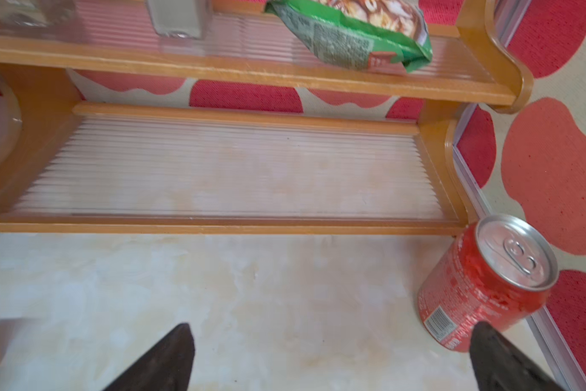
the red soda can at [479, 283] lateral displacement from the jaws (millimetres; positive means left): -104
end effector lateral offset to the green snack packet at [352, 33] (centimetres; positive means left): -1.6
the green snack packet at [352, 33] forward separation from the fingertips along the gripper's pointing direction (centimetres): 15.9
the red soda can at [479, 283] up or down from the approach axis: down
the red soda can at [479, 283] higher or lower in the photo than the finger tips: higher
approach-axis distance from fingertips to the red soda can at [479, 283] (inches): 3.3
